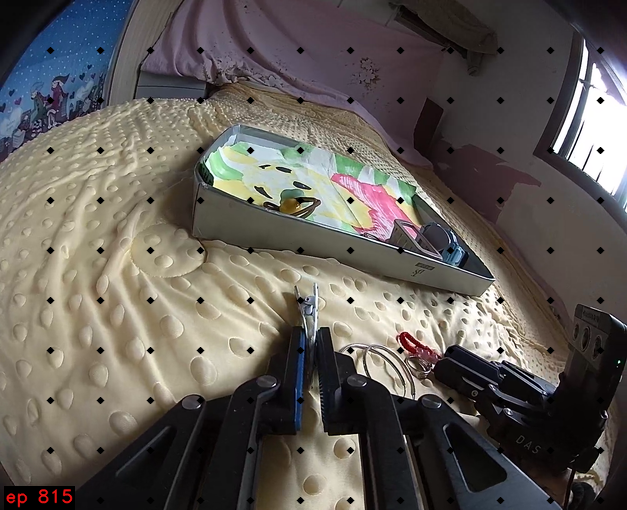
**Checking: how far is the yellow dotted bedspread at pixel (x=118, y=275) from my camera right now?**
approx. 9.4 cm

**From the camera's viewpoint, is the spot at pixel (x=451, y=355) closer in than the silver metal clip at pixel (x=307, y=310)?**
nope

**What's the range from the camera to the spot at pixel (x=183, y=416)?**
approx. 5.5 cm

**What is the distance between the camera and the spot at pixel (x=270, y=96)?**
approx. 91.5 cm

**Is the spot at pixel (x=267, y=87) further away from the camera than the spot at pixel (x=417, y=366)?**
yep

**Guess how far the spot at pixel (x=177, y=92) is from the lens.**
approx. 80.7 cm

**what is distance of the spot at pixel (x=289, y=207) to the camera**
approx. 19.0 cm

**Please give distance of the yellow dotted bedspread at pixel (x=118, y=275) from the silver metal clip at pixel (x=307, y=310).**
approx. 10.0 cm

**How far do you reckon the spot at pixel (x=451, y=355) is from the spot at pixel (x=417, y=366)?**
approx. 3.1 cm

